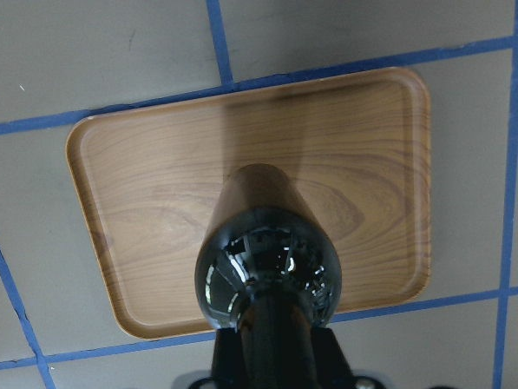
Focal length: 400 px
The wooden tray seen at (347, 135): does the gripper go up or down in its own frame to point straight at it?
up

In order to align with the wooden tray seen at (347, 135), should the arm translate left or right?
right

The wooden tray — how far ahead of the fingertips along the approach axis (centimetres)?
around 19.7 centimeters

